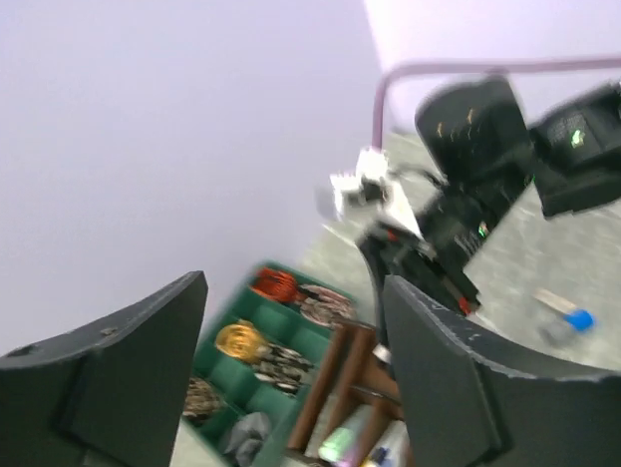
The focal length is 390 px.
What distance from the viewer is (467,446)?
0.235ft

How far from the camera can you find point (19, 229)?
0.457m

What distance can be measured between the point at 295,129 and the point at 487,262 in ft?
1.404

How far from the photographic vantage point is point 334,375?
53.8 centimetres

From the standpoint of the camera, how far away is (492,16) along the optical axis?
69.5cm

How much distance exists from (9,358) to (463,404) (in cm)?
8.3

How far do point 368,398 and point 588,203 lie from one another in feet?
1.139

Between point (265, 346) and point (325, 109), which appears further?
point (325, 109)

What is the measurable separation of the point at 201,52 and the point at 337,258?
0.448 metres

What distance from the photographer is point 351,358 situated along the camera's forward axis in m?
0.512

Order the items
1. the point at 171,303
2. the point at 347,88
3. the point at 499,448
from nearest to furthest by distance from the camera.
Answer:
the point at 499,448, the point at 171,303, the point at 347,88

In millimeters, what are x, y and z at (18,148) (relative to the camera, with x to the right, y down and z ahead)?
(-332, -97, 439)

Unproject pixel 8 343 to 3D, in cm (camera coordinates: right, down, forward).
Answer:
(-37.5, 13.7, 47.8)

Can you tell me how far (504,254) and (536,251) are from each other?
4.9 centimetres

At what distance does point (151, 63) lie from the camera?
52.4 centimetres

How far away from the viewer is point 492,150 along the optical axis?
0.951 ft

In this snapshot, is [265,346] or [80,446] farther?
[265,346]

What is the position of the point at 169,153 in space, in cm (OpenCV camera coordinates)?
(-20.7, -11.8, 57.5)

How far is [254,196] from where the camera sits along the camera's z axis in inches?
28.25

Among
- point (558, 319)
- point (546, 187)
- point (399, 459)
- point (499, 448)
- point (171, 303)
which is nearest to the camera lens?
point (499, 448)

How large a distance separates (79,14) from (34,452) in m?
0.534

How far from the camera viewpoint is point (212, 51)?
586 mm

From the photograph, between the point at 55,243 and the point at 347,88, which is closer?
the point at 55,243
